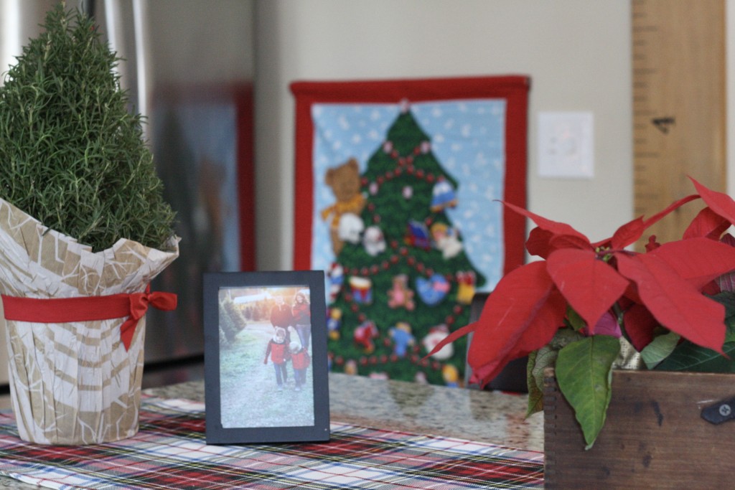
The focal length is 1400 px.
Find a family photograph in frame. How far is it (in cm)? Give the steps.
Pixel: (265, 358)
Edge pixels: (263, 272), (268, 441)
Apparent size = √((268 − 263)² + (441 − 272)²) = 169 px
True size ≈ 18.9 cm
Distance = focal length × true size / apparent size = 1400 × 18.9 / 169 = 156.6 cm
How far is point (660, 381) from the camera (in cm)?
130.4
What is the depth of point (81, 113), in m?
1.54
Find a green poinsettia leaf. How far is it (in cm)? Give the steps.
Pixel: (588, 380)
Edge pixels: (586, 448), (589, 336)
Apparent size = √((589 − 586)² + (448 − 336)²) = 112 px
True size ≈ 10.4 cm
Distance = focal length × true size / apparent size = 1400 × 10.4 / 112 = 130.0 cm
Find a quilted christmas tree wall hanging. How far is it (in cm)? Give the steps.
Pixel: (408, 213)
Edge pixels: (386, 376), (425, 81)
Apparent size = √((425 − 386)² + (376 − 81)²) = 298 px
True size ≈ 56.4 cm
Distance = focal length × true size / apparent size = 1400 × 56.4 / 298 = 265.0 cm
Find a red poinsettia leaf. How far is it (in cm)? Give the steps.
Pixel: (509, 313)
Edge pixels: (474, 368), (542, 262)
Apparent size = √((542 − 474)² + (368 − 262)²) = 126 px
True size ≈ 11.8 cm
Distance = focal length × true size / apparent size = 1400 × 11.8 / 126 = 131.1 cm
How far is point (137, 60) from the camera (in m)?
2.39
